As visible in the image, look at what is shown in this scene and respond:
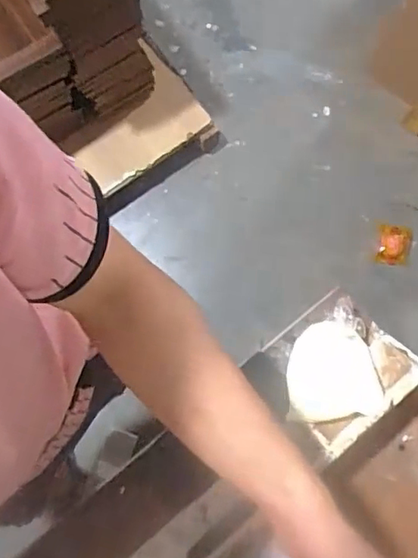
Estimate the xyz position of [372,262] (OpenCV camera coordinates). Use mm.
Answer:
(466, -49, 1566)

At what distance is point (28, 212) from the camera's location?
29.0 cm

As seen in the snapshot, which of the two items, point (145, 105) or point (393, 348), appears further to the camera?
point (145, 105)

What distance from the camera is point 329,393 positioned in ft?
2.166

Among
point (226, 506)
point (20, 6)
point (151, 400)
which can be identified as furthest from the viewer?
point (20, 6)

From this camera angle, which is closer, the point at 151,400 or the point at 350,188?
the point at 151,400

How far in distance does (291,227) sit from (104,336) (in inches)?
46.82

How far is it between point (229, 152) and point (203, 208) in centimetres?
18.6

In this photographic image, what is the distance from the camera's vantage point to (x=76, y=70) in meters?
1.128

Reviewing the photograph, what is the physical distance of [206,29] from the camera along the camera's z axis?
1.602 meters

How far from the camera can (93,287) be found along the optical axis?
1.341 ft

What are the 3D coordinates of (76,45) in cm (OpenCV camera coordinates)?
(-26.4, -46.5, 105.1)

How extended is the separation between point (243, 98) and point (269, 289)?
1.926 ft

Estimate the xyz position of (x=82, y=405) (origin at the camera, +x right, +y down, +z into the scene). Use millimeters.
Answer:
(-147, 144, 663)

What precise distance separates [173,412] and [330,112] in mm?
1393

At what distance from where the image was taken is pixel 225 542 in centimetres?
62.8

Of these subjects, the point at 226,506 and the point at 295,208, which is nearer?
the point at 226,506

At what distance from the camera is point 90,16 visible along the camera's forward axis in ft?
3.213

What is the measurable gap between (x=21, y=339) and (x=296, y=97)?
1.445m

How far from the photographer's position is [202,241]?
1.550 metres

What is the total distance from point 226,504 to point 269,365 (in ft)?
0.522

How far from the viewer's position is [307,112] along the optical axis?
161.3 cm

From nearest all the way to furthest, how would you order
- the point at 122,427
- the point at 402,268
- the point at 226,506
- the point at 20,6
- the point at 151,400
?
the point at 151,400
the point at 226,506
the point at 20,6
the point at 122,427
the point at 402,268
